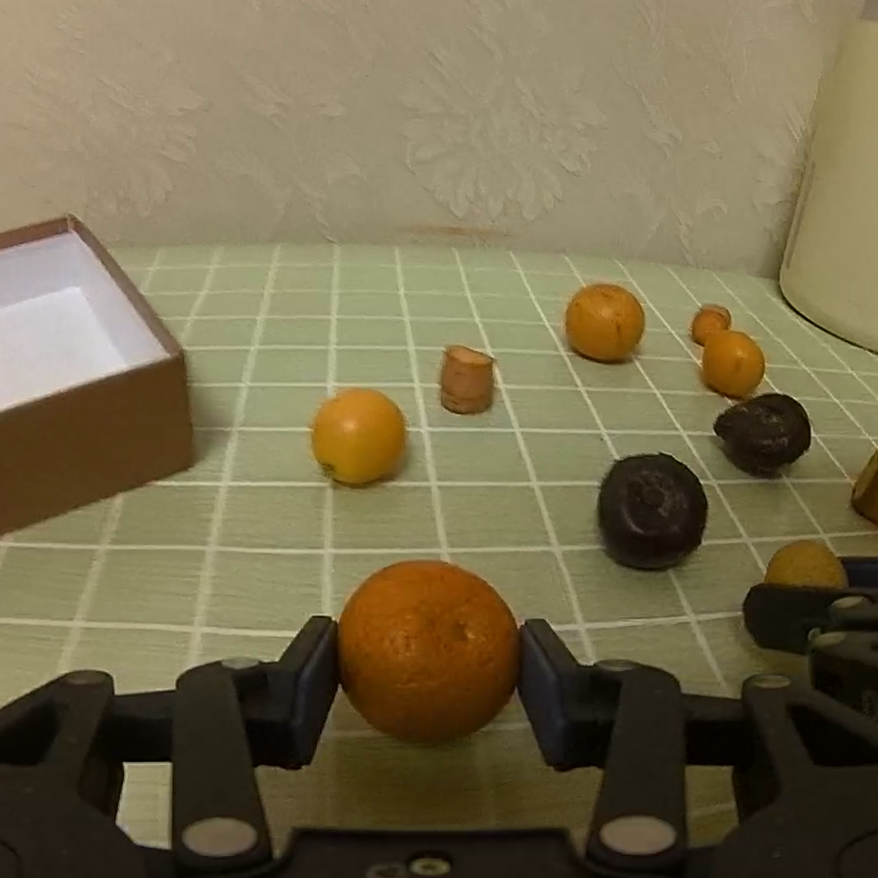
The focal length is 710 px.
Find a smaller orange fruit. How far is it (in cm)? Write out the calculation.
Location: (355, 428)
Edge pixels: (310, 437), (406, 437)
Apparent span = 406 - 310 = 96 px
True span: about 3.3 cm
Depth = focal length * true span / apparent span = 710 * 3.3 / 96 = 24.4 cm
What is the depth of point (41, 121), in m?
0.39
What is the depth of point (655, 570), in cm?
23.3
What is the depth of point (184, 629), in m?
0.19
